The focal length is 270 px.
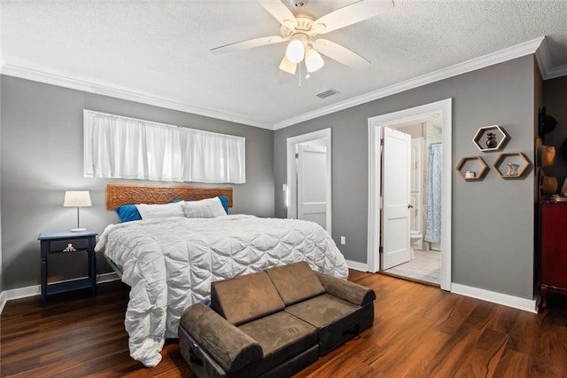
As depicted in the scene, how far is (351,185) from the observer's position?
4.21m

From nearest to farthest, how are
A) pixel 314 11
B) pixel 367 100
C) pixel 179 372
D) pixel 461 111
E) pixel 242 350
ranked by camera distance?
pixel 242 350 → pixel 179 372 → pixel 314 11 → pixel 461 111 → pixel 367 100

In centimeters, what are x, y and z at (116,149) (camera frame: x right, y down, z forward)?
(-231, -55, 368)

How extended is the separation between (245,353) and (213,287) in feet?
2.28

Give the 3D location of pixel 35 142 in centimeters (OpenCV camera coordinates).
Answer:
(-293, -55, 315)

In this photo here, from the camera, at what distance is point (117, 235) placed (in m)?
2.70

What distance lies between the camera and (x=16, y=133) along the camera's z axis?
3.04 metres

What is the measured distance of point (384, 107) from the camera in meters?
3.81

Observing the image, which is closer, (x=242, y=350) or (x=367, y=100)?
(x=242, y=350)

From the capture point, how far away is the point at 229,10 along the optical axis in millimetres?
2100

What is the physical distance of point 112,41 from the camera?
8.25 ft

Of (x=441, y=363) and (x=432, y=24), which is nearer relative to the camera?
(x=441, y=363)

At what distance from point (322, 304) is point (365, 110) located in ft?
9.72

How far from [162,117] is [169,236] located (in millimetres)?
2557

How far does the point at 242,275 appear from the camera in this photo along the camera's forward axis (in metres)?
2.29

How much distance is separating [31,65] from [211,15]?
7.84ft

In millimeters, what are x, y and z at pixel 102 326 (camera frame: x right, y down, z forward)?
(-1602, 1218, 2350)

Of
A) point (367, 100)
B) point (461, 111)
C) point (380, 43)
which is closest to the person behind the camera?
point (380, 43)

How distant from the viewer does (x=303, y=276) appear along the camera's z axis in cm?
247

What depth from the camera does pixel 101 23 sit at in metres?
2.25

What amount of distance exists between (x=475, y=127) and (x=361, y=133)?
148cm

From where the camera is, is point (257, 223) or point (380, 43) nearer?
point (380, 43)

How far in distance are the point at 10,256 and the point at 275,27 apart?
378 cm
